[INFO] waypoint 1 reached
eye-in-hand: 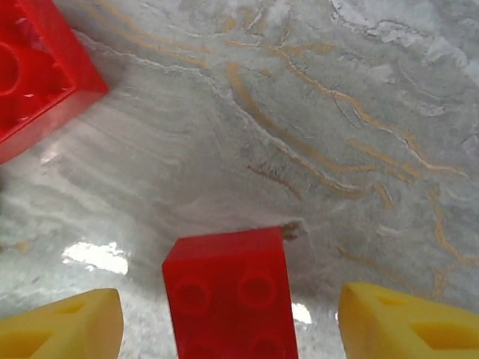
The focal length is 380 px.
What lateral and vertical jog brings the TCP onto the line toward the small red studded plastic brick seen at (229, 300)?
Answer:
left 0 millimetres, up 6 millimetres
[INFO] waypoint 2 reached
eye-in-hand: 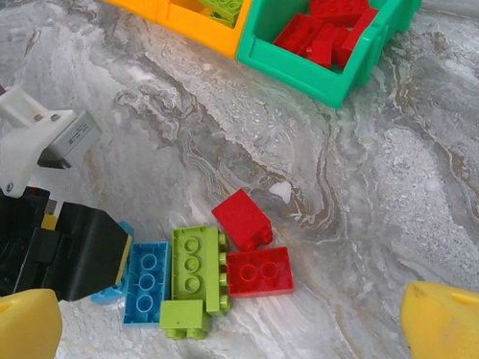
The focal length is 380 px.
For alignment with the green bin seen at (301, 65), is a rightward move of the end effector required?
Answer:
yes
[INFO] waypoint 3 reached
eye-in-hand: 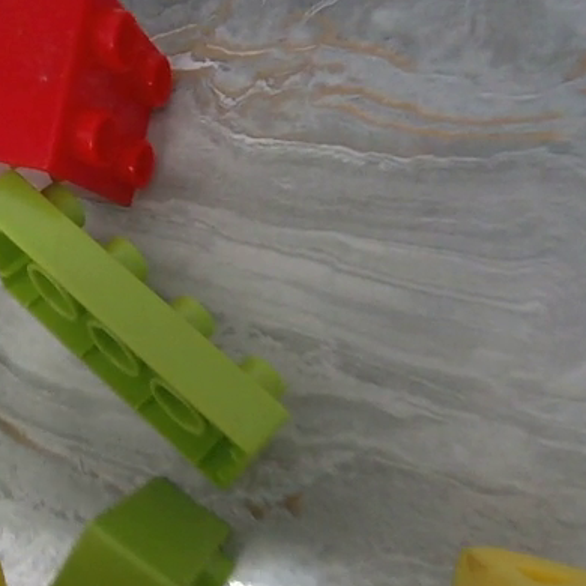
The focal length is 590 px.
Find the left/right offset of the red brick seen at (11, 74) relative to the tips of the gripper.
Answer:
left 35 millimetres
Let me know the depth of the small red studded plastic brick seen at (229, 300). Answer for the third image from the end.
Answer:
87 millimetres
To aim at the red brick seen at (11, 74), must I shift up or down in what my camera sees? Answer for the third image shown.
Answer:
up
